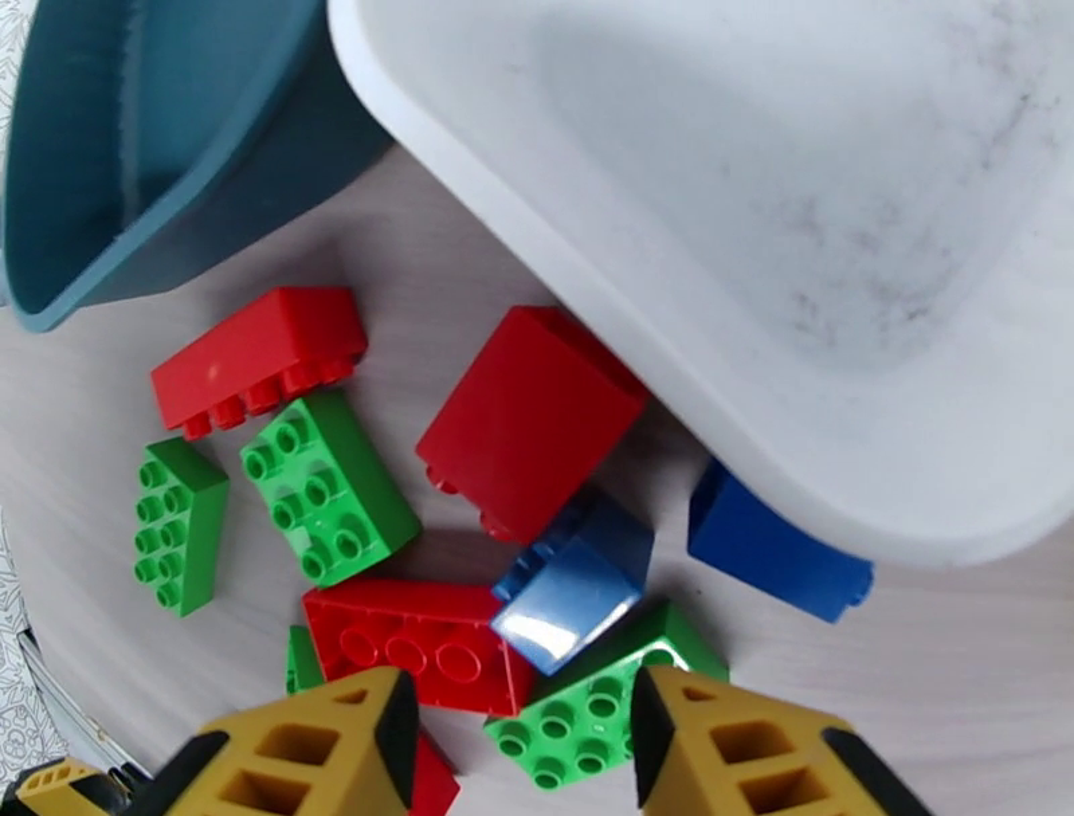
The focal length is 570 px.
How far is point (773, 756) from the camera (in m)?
0.060
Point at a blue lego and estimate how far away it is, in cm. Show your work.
Position in the image: (576, 579)
Edges: (533, 543), (617, 621)
Apparent size = sqrt((617 - 533)^2 + (621 - 543)^2) = 115 px
Physical size ≈ 2.4 cm
Depth = focal length * physical size / apparent size = 570 * 2.4 / 115 = 11.9 cm
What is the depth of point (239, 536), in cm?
18.2
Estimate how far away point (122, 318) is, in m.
0.186
